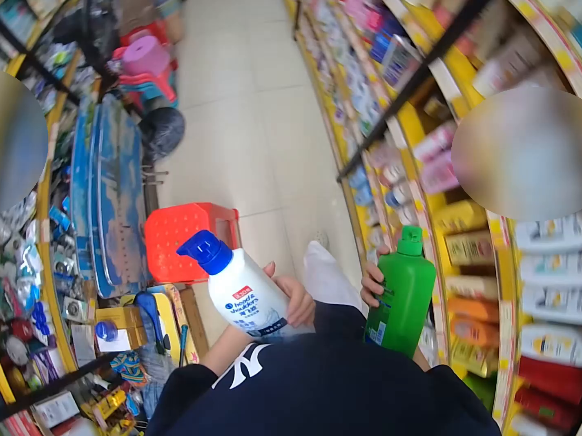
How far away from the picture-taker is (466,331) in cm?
49.2

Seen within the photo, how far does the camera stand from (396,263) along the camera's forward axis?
0.30m

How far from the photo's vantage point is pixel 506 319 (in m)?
0.33

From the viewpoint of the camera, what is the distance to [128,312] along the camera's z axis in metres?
0.78

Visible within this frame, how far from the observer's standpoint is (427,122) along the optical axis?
66.3 centimetres

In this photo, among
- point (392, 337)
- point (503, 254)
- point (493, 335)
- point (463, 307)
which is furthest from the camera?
point (463, 307)

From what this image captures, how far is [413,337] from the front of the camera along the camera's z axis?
27.8cm

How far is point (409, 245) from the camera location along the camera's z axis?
30.3cm

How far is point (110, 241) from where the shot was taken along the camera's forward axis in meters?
0.70

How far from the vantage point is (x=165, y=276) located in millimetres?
841

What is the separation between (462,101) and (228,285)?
1.741 ft

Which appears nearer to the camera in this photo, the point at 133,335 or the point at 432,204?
the point at 432,204

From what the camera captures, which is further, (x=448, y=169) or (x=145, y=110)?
(x=145, y=110)

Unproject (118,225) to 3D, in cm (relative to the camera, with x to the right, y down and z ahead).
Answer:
(-64.9, 1.8, 77.5)

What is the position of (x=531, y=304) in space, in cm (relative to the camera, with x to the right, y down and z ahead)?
(44.7, 15.4, 27.8)

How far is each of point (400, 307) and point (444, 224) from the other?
1.261 ft

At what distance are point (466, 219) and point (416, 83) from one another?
1.221 feet

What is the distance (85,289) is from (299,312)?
997 mm

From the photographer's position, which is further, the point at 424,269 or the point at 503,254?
the point at 503,254

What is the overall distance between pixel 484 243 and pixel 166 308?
1160 millimetres

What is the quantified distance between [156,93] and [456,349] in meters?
1.82

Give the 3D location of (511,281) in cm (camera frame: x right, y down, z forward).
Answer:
(41.7, 11.5, 32.5)

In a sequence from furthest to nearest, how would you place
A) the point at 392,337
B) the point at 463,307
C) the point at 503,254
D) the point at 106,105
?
1. the point at 106,105
2. the point at 463,307
3. the point at 503,254
4. the point at 392,337
